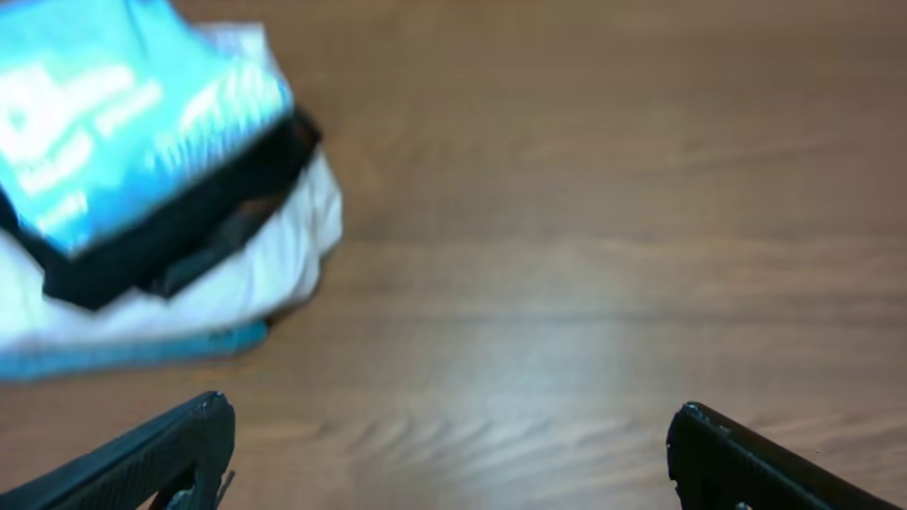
* **camera depth of the black garment at (87, 281):** 30.0 cm.
* **the black garment at (87, 281) sideways distance from gripper:** 24.2 cm to the left.
